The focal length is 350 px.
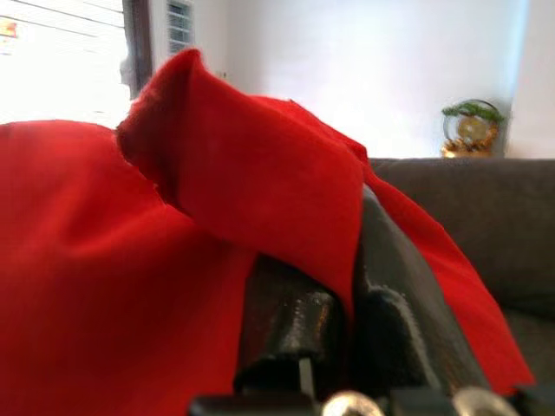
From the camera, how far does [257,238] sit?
0.198 feet

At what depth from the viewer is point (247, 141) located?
61mm

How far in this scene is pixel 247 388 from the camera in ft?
0.227

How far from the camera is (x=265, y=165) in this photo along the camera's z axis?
0.061m

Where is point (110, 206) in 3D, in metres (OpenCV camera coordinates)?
(-0.048, 0.002, 0.101)

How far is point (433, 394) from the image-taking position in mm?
59

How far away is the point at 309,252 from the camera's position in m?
0.057

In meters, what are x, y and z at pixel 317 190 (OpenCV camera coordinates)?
(0.007, -0.002, 0.059)

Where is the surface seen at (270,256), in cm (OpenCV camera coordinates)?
(-0.1, 0.9, 5.9)

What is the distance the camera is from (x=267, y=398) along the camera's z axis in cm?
5.6

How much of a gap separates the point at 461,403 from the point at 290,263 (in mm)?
36

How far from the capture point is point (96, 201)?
0.334 feet

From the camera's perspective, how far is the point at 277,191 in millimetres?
60
